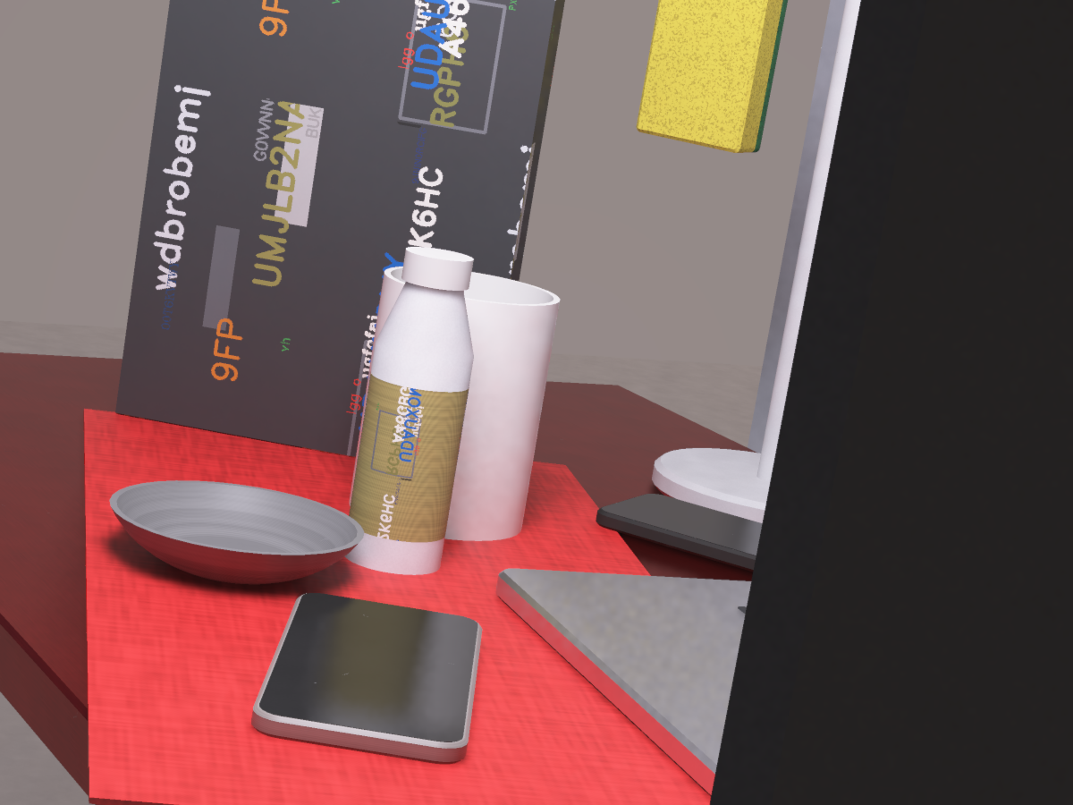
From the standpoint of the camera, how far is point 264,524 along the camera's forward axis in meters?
1.08

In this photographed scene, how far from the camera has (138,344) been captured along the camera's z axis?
1273 mm

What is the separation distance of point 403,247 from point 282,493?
206 millimetres

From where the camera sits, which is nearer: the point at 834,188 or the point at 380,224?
the point at 834,188

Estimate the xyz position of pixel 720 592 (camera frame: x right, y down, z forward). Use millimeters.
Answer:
(82, 85, 1085)

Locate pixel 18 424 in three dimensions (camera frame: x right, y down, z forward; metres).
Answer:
(-0.263, 0.011, 1.235)

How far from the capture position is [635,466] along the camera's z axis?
1.37m

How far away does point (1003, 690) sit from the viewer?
1.659ft

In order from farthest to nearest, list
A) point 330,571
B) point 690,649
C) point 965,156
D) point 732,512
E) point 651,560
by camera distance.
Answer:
1. point 732,512
2. point 651,560
3. point 330,571
4. point 690,649
5. point 965,156

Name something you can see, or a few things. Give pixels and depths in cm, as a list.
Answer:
- bowl (235,529): 107.7 cm

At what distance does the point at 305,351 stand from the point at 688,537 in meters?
0.23

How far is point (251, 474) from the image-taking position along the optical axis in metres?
1.20

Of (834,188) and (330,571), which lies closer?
(834,188)

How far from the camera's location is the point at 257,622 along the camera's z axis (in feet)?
3.19

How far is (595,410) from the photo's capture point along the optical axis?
4.950 ft

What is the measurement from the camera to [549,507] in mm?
1237

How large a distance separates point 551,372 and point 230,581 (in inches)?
206.11

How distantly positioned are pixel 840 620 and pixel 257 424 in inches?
32.36
